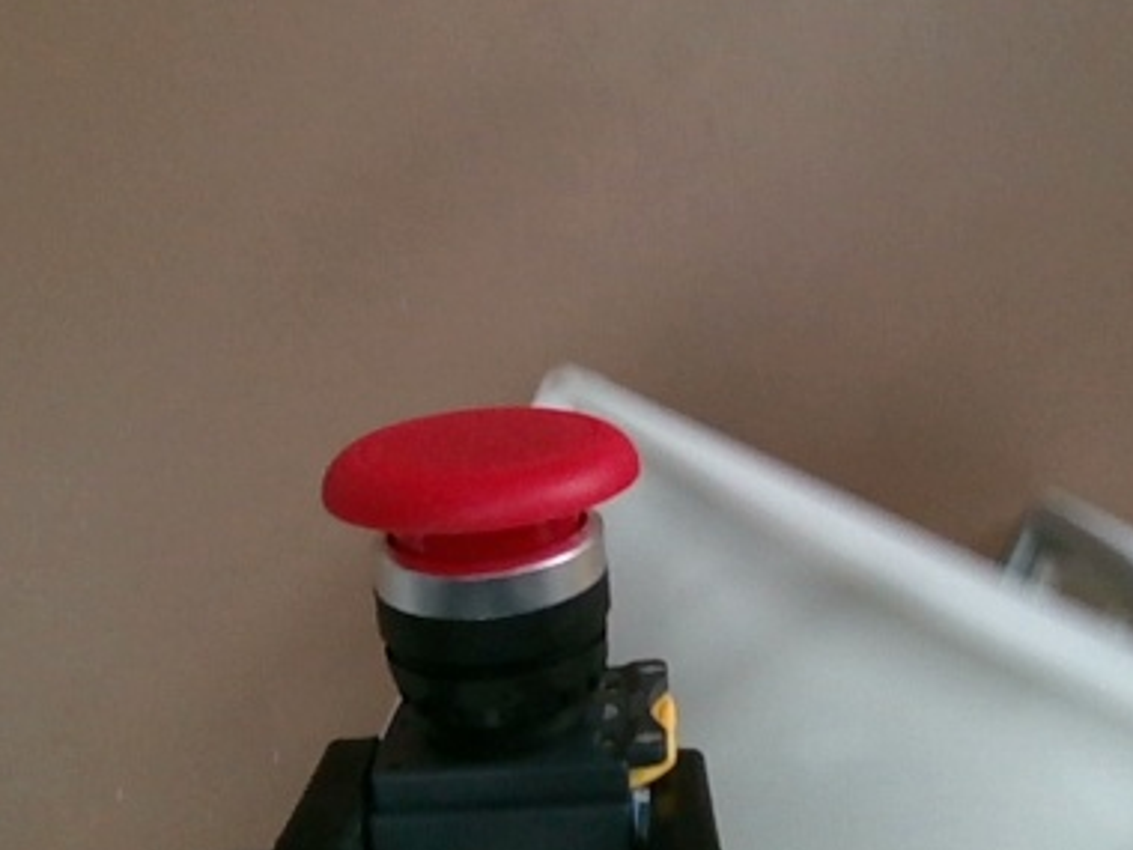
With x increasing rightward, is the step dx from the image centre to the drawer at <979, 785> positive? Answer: yes
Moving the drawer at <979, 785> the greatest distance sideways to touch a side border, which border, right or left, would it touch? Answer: left
